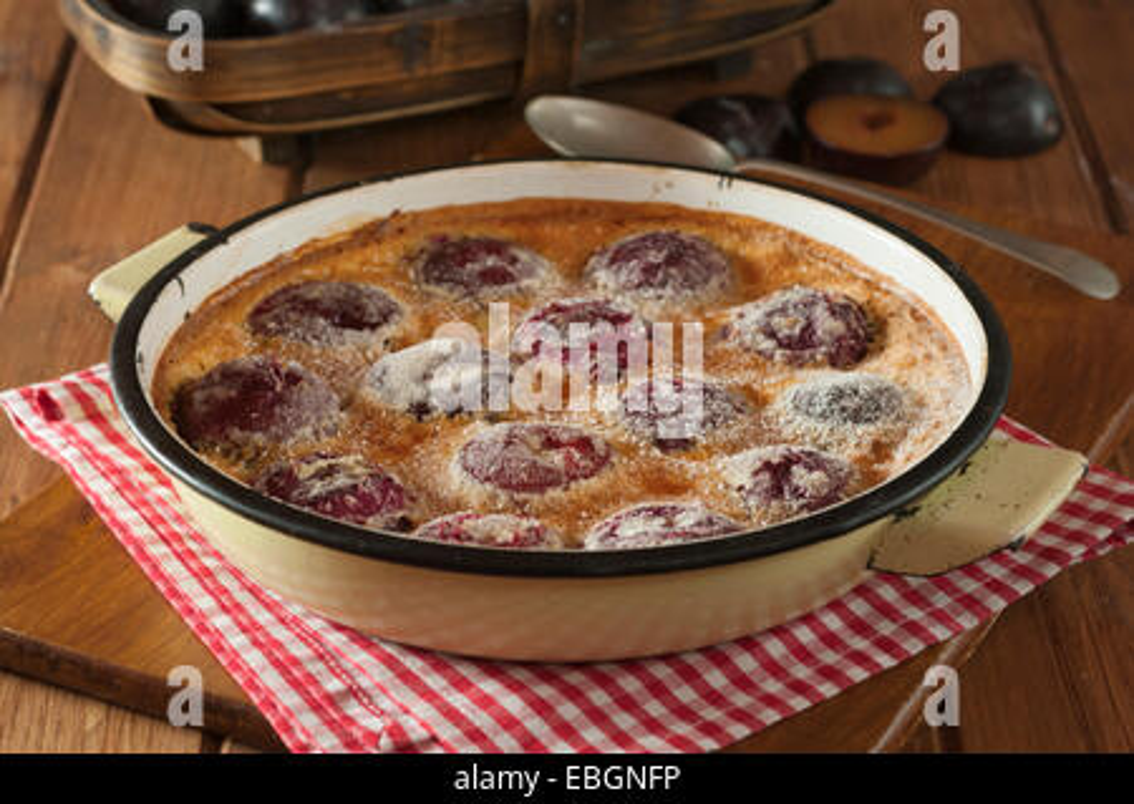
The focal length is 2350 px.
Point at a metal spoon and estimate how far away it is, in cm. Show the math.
Position in the image: (706, 152)
Edge pixels: (530, 107), (1120, 283)
Span in pixels = √((1120 − 530)² + (283 − 107)²) = 616 px
Physical span ≈ 21.9 cm
Distance = focal length × physical span / span in pixels = 2350 × 21.9 / 616 = 83.5 cm
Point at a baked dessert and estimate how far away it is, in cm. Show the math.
Position in the image: (560, 374)
Edge pixels: (160, 374), (968, 381)
Span in pixels = √((968 − 160)² + (381 − 374)²) = 808 px
Physical span ≈ 22.6 cm
Distance = focal length × physical span / span in pixels = 2350 × 22.6 / 808 = 65.7 cm
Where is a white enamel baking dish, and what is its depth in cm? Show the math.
Position in the image: (590, 583)
Edge pixels: (122, 409), (1067, 492)
Span in pixels = √((1067 − 122)² + (492 − 409)²) = 949 px
Physical span ≈ 23.5 cm
Distance = focal length × physical span / span in pixels = 2350 × 23.5 / 949 = 58.2 cm
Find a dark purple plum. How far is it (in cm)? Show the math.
Position in the image: (253, 407)
Edge pixels: (172, 412), (336, 402)
Span in pixels = √((336 − 172)² + (412 − 402)²) = 164 px
Physical span ≈ 4.4 cm
Distance = focal length × physical span / span in pixels = 2350 × 4.4 / 164 = 63.0 cm
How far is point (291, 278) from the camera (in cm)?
69.7
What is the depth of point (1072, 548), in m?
0.642
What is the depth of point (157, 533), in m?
0.639
